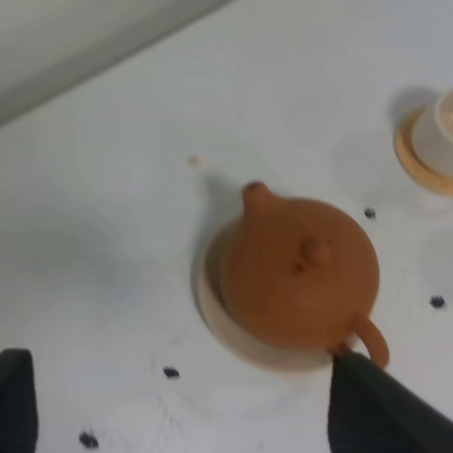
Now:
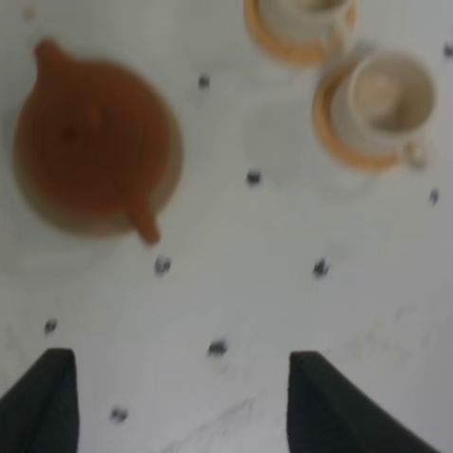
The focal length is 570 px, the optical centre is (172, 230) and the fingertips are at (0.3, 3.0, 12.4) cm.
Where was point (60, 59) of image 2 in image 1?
[272, 197]
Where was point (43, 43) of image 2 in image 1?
[253, 184]
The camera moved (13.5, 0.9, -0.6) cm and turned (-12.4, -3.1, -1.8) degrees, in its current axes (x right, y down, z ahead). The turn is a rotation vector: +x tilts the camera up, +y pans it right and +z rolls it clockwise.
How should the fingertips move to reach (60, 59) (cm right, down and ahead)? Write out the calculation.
In image 1: (272, 197)
Lens distortion: small
Corrected for the turn = (272, 197) rotated by (12.4, 3.1, 1.8) degrees = (312, 72)
Disparity in x = 312 - 60 = 252 px
Pixels from centre = 312 - 172 = 140 px
Depth = (focal length · move right - pixels from centre · move ahead) / disparity = (570 · 13.5 - 140 · (-0.6)) / 252 = (7695 - (-84)) / 252 = 7779 / 252 = 30.9 cm
Right of the camera = (x - centre x) · depth / focal length = (60 - 172) · 30.9 / 570 = -6.1 cm
Down from the camera = (y - centre y) · depth / focal length = (59 - 230) · 30.9 / 570 = -9.3 cm
From the fingertips = (right, down, depth) - fingertips = (-6.1, -9.3, 30.9) - (0.3, 3.0, 12.4) = (-6.4, -12.3, 18.5) cm
Would closing now pinch that exact spot? no
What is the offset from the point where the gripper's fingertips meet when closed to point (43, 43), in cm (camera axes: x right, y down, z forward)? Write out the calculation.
In image 1: (253, 184)
Lens distortion: small
Corrected for the turn = (253, 184) rotated by (12.4, 3.1, 1.8) degrees = (292, 58)
Disparity in x = 292 - 43 = 249 px
Pixels from centre = 292 - 172 = 120 px
Depth = (focal length · move right - pixels from centre · move ahead) / disparity = (570 · 13.5 - 120 · (-0.6)) / 249 = (7695 - (-72)) / 249 = 7767 / 249 = 31.2 cm
Right of the camera = (x - centre x) · depth / focal length = (43 - 172) · 31.2 / 570 = -7.1 cm
Down from the camera = (y - centre y) · depth / focal length = (43 - 230) · 31.2 / 570 = -10.2 cm
From the fingertips = (right, down, depth) - fingertips = (-7.1, -10.2, 31.2) - (0.3, 3.0, 12.4) = (-7.4, -13.2, 18.8) cm
Would closing now pinch that exact spot? no
